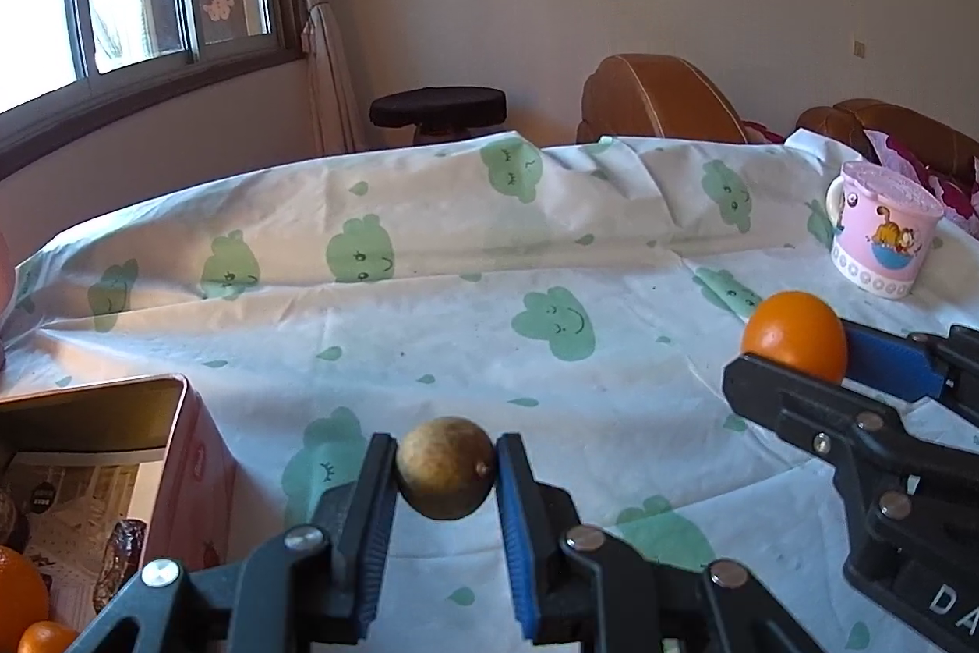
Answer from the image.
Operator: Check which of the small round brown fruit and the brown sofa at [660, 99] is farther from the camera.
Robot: the brown sofa
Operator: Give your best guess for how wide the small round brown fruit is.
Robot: 0.9 inches
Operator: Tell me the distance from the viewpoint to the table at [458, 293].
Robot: 11.2 inches
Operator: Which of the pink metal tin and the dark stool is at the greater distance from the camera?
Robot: the dark stool
